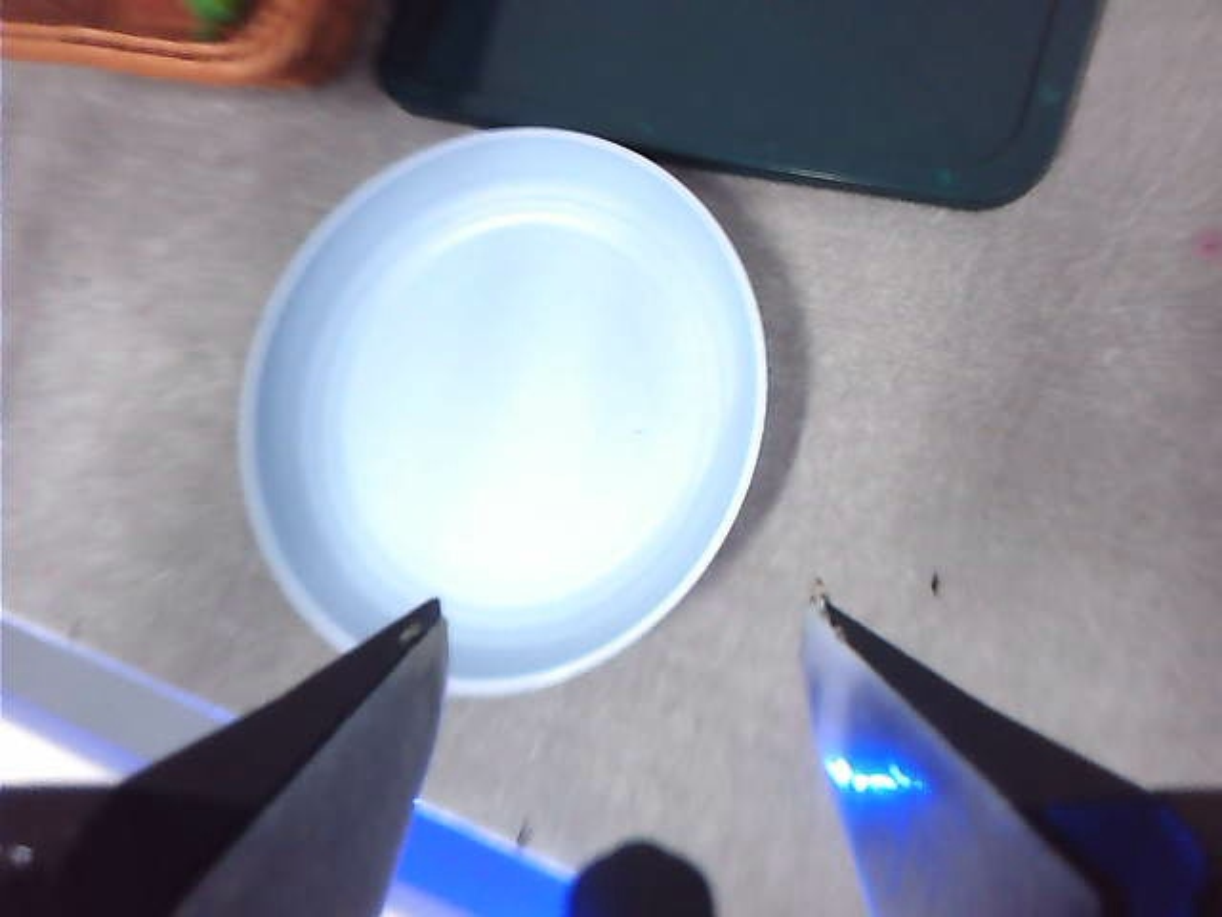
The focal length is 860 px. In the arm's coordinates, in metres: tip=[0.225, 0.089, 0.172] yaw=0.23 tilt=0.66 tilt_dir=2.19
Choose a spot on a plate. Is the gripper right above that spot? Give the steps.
Plate: at (506, 377)
Spot straight below the gripper: (758, 642)
Gap right in the picture ≈ -0.093 m
Gap up in the picture ≈ 0.098 m
Picture right, in the arm's axes = (cos(yaw), sin(yaw)) = (cos(0.23), sin(0.23)) = (0.974, 0.228)
Picture up, in the arm's axes = (-sin(yaw), cos(yaw)) = (-0.228, 0.974)
Move = gap right × picture right + gap up × picture up = -0.093 × (0.974, 0.228) + 0.098 × (-0.228, 0.974) = (-0.113, 0.074) m
Goal = tip + move = (0.225, 0.089) + (-0.113, 0.074) = (0.112, 0.163) m
Distance to move = √((-0.113)² + 0.074²) = 0.135 m
Lined up (within 0.02 m)? 0.135 ≥ 0.02, so no
